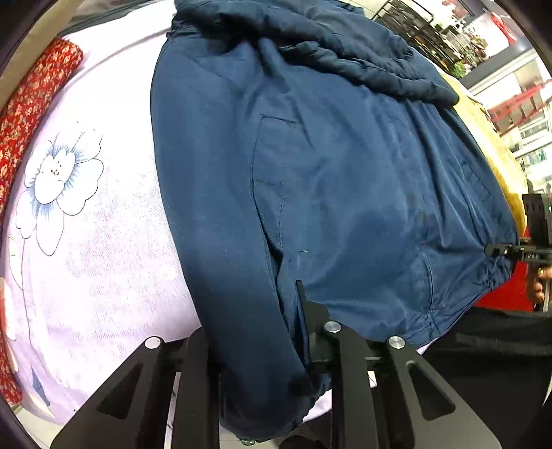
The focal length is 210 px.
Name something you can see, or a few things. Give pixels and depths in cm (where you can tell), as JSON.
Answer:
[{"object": "lilac flowered blanket", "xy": [86, 259]}, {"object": "navy blue jacket", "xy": [345, 172], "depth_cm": 17.0}, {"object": "red patterned cloth", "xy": [31, 103]}]

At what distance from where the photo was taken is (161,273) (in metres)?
0.140

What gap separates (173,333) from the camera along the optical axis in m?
0.137

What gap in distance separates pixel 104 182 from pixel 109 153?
1.15 inches

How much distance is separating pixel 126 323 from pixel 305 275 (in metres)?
0.146

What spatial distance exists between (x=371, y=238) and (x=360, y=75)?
0.216 metres

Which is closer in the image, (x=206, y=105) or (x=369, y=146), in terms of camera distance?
(x=206, y=105)

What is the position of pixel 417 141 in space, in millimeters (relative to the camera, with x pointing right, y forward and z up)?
(191, 220, 122)

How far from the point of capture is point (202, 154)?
0.120m

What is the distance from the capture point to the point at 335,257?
0.505ft

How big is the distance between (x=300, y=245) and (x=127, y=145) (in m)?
0.174

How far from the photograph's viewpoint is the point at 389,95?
233 millimetres

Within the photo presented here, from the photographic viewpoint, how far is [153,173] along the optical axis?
149 mm

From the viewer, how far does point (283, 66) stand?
6.95 inches

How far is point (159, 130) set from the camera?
0.125m

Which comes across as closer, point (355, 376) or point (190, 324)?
point (355, 376)

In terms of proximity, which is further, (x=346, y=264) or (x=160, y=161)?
(x=346, y=264)

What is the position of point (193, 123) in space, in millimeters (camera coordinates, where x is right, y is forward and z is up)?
(-57, 126, 76)
